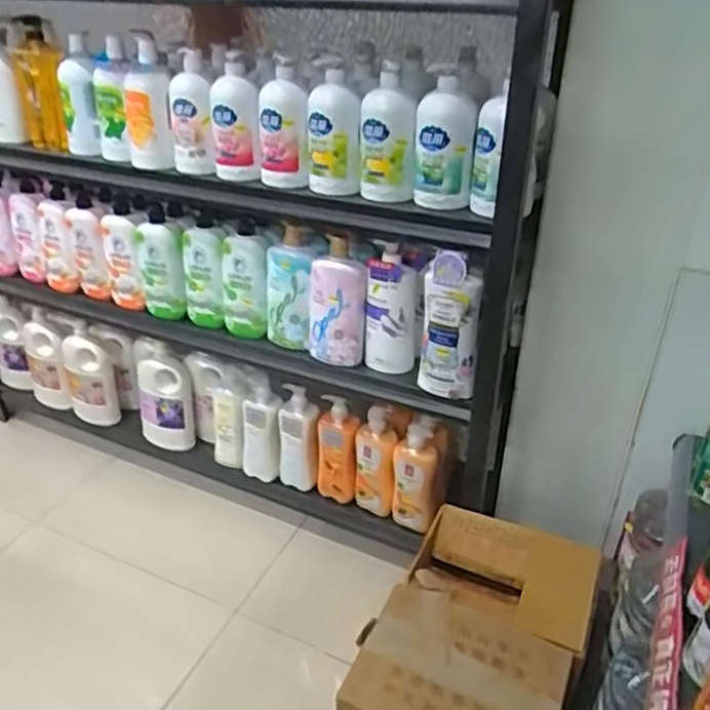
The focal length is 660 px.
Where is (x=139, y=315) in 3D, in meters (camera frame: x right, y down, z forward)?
(-0.468, -0.086, 1.420)

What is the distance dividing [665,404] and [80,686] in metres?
1.234

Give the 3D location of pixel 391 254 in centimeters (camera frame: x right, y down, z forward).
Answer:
(6.5, -17.8, 116.8)

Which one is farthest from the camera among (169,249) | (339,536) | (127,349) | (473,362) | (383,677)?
(127,349)

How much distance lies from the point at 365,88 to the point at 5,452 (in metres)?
1.369

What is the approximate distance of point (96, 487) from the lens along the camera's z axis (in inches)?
65.87

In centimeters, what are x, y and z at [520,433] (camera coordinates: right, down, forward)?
(36.6, 17.3, 144.9)

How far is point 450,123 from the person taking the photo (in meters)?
0.999

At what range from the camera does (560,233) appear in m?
1.186

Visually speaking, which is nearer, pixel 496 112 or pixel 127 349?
pixel 496 112

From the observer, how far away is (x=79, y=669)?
1286 mm

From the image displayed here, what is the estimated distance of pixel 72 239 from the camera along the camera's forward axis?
143.9cm

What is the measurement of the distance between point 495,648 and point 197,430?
871 mm

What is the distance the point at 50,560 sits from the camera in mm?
1470

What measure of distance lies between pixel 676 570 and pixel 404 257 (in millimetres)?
661

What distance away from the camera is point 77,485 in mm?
1675

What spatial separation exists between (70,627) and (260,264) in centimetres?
84.3

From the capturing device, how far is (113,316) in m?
1.472

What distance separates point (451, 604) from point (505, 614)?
0.087 meters

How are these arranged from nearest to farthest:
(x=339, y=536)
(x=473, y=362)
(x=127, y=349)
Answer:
(x=473, y=362), (x=339, y=536), (x=127, y=349)

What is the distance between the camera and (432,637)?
1024 mm

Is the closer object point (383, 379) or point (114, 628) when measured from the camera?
point (383, 379)
